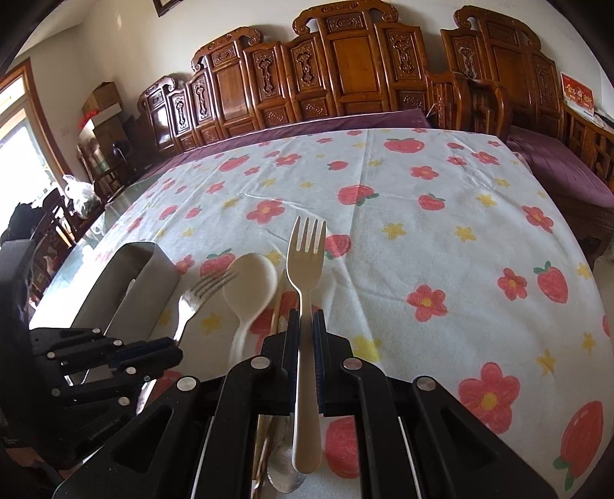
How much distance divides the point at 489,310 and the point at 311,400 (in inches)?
6.62

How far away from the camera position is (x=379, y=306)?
188mm

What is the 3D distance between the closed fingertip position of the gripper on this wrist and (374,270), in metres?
0.11

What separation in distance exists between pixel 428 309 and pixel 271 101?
1.28m

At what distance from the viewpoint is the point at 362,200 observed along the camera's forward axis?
290mm

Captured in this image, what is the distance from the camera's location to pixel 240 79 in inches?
39.96

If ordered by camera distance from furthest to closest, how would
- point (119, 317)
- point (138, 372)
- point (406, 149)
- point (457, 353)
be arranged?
point (406, 149)
point (119, 317)
point (457, 353)
point (138, 372)

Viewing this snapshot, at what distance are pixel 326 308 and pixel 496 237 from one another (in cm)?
20.2

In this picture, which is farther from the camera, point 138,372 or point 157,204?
point 157,204

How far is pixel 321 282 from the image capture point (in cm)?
22.0

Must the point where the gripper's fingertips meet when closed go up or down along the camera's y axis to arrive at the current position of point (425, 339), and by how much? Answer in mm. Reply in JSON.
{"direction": "down", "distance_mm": 25}

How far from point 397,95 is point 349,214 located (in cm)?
97.9

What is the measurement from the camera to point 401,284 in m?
0.20

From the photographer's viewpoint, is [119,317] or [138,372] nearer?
[138,372]

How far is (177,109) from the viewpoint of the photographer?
4.044 feet

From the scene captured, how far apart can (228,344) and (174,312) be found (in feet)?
0.30

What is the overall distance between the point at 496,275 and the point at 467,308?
0.175ft

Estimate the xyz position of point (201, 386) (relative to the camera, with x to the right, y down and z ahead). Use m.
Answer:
(-0.035, 0.043, 0.066)

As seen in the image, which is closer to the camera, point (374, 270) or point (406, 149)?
point (374, 270)

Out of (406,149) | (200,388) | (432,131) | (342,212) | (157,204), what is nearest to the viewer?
(200,388)

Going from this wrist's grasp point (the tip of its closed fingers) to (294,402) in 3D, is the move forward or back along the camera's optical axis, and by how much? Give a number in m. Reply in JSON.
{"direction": "back", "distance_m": 0.064}

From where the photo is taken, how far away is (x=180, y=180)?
22.52 inches

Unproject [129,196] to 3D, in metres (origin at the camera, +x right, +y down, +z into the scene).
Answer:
(-0.679, -0.242, 0.703)

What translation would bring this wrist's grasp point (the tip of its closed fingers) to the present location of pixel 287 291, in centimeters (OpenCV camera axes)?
(-1.8, -0.6, 9.3)

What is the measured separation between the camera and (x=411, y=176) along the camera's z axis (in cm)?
30.5

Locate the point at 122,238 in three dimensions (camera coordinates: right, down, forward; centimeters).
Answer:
(-44.0, -5.0, 44.1)

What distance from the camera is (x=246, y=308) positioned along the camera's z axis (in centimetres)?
20.9
